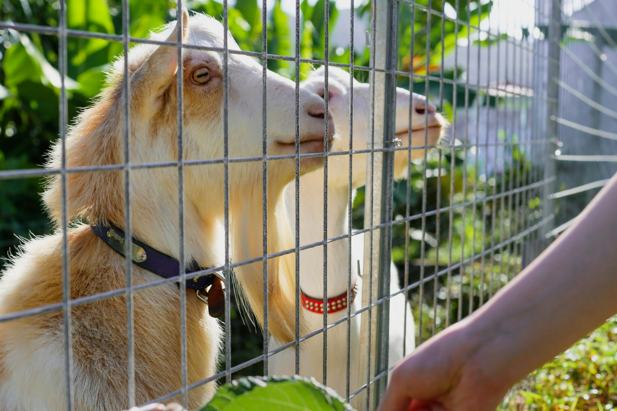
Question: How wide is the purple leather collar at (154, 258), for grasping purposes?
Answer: approximately 1.0 in

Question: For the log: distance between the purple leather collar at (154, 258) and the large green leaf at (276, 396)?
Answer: approximately 14.2 in

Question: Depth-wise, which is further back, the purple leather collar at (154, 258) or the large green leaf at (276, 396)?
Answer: the purple leather collar

